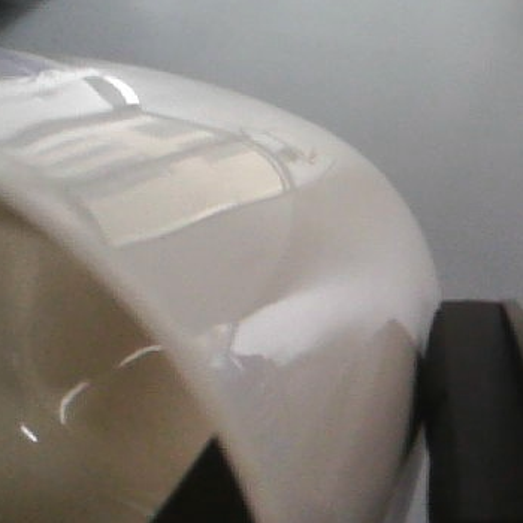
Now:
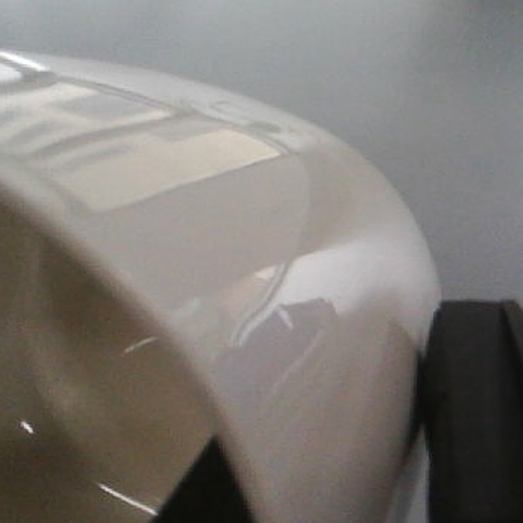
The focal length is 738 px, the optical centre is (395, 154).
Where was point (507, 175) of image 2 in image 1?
out of view
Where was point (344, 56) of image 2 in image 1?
[447, 3]
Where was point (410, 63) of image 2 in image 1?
[507, 13]
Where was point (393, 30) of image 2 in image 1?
out of view
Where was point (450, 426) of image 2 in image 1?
on the gripper
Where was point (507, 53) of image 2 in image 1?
out of view
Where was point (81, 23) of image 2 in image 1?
out of view
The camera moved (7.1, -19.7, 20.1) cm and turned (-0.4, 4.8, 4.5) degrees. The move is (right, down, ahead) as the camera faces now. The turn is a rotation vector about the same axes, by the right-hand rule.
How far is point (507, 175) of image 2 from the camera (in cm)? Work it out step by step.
Same point in image 1: out of view, so can't triangulate
Estimated depth ≈ 159.9 cm
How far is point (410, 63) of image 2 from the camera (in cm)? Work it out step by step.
Same point in image 1: (507, 13)
Lens distortion: small
Corrected for the turn = (507, 13) rotated by (0.4, -4.8, -4.5) degrees = (433, 3)
Parallax in y = 3 − 63 = -60 px
Pixels from centre = 3 − 154 = -151 px
Depth = (focal length × move down − pixels from centre × move ahead) / parallax = (738 × (-19.7) − (-151) × 20.1) / (-60) = (-14538.6 − (-3035.1)) / (-60) = -11503.5 / (-60) = 191.7 cm
